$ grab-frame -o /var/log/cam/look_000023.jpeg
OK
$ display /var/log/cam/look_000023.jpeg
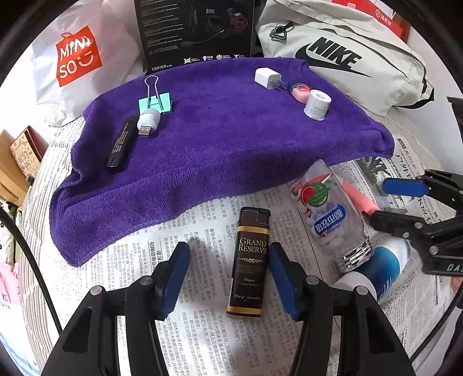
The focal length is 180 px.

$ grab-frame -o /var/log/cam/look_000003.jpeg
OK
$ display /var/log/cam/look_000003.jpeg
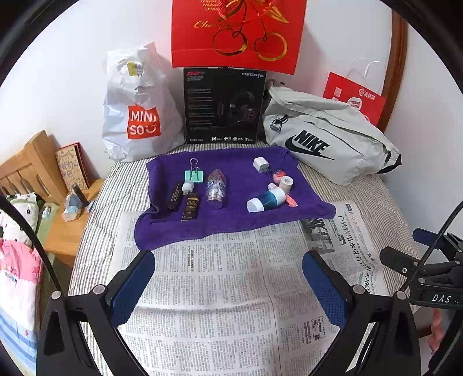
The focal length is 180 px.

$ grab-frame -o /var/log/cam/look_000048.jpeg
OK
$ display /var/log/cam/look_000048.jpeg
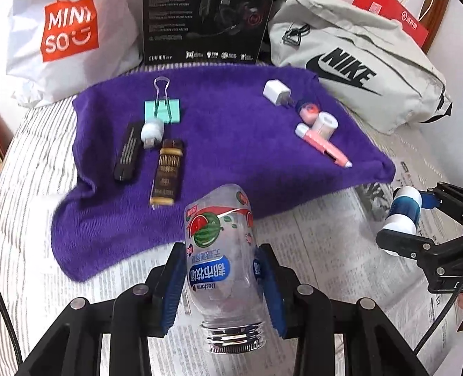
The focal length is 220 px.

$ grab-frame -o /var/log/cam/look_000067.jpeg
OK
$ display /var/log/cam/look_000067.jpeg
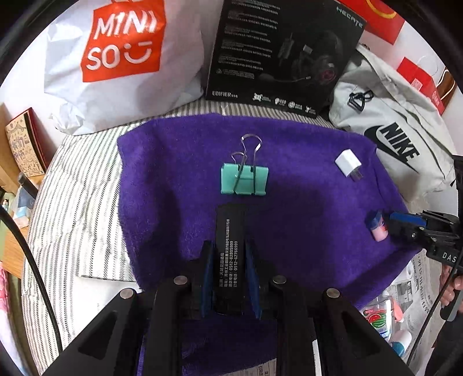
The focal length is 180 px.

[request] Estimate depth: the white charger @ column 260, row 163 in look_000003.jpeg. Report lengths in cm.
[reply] 41.6 centimetres
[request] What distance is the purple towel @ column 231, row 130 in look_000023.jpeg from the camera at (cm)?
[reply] 17.2 centimetres
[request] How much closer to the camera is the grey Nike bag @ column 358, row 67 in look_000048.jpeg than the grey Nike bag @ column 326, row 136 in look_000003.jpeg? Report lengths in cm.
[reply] 10.8 centimetres
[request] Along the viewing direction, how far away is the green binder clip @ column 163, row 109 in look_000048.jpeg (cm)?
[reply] 22.7 centimetres
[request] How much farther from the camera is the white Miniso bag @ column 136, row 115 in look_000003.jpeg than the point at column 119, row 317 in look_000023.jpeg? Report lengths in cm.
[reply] 24.7 centimetres
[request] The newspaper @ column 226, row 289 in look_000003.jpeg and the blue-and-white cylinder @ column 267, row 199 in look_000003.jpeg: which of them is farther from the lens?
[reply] The blue-and-white cylinder
